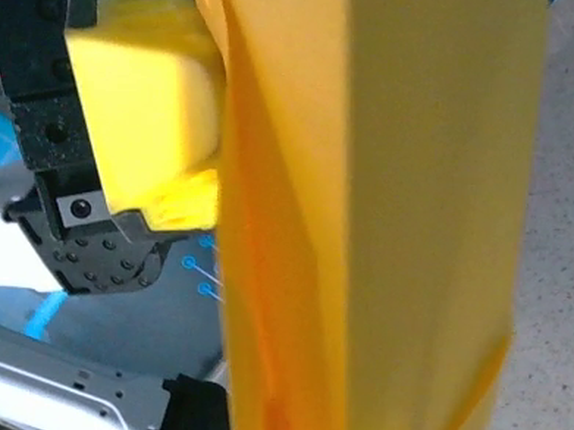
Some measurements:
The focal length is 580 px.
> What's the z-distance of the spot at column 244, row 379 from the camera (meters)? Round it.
~0.09 m.
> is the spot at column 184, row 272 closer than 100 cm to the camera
Yep.
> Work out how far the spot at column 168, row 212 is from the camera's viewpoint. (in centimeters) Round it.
~11 cm.
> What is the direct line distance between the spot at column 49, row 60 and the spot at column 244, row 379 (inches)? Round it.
~5 in.
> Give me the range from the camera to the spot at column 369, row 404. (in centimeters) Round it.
~8 cm.
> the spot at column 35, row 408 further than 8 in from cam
Yep.
